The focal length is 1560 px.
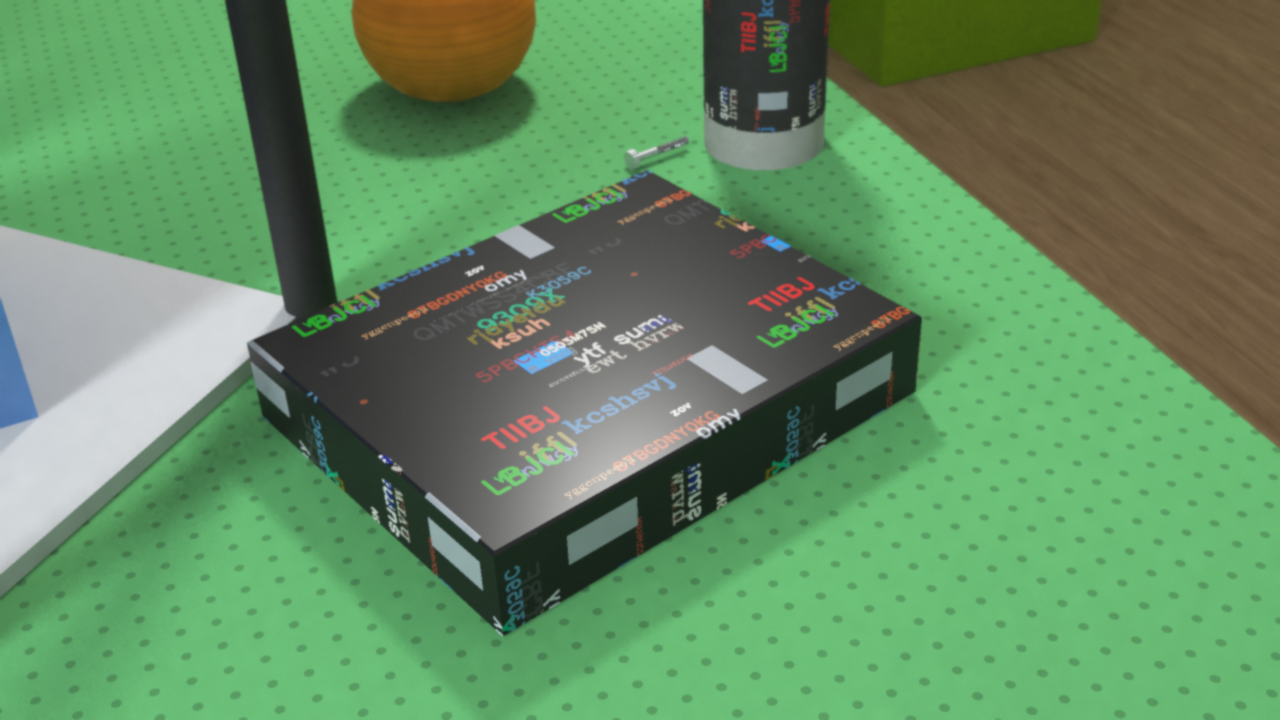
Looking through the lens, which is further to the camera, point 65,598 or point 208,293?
point 208,293

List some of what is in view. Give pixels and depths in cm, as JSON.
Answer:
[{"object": "box", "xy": [581, 387], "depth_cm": 41.3}]

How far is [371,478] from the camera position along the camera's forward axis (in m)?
0.403

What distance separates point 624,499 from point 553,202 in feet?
0.630

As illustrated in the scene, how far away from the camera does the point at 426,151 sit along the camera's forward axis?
58.6 centimetres

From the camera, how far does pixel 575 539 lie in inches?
14.89

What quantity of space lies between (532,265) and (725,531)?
0.108 m

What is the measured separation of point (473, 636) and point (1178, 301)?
135.9 centimetres

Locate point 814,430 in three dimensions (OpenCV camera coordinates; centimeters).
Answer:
(4.8, 1.9, 42.6)

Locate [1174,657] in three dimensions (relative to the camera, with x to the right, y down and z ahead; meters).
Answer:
(0.125, 0.070, 0.365)

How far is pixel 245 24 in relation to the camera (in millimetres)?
429

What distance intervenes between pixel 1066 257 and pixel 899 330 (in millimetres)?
1302

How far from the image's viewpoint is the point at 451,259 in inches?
18.45

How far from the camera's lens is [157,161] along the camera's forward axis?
58.7 cm

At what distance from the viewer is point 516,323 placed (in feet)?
1.441

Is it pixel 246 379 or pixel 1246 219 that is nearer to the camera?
pixel 246 379

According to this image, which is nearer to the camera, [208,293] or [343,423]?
[343,423]

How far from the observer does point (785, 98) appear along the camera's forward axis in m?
0.550
